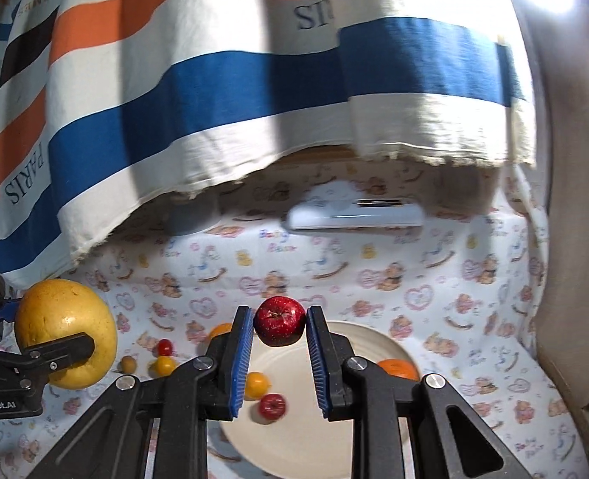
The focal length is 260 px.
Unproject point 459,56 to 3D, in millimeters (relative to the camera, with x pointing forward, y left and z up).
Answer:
(133, -130, 141)

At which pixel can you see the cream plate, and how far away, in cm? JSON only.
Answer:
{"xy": [300, 447], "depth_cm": 16.9}

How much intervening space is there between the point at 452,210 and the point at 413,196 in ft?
0.230

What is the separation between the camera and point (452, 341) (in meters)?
0.261

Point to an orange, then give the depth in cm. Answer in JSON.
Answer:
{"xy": [397, 368], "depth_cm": 20.0}

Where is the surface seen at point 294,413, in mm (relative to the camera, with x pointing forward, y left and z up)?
(204, -2, -162)

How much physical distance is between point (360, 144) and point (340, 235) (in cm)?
9.4

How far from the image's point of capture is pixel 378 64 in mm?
159

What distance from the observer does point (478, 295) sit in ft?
0.834

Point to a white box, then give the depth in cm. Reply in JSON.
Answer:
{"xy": [358, 214], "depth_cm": 24.4}

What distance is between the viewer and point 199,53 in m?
0.156

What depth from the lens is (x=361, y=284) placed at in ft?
0.919

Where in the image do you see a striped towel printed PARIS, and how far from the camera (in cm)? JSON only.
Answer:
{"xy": [194, 87], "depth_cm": 16.6}

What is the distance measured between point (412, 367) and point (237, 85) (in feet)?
0.945

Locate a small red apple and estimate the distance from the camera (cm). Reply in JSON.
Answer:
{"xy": [280, 320], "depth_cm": 11.7}

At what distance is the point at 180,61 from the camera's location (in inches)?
6.13

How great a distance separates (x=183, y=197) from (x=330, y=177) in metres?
0.202

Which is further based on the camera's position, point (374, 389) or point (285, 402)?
point (285, 402)

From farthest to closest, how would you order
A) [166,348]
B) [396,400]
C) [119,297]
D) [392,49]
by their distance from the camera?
[119,297] → [166,348] → [392,49] → [396,400]

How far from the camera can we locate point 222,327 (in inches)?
11.12

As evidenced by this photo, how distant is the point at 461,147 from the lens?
16.6cm

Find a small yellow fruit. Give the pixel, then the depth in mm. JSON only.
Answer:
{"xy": [256, 384], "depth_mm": 216}

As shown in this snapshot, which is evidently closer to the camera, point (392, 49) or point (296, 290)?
point (392, 49)
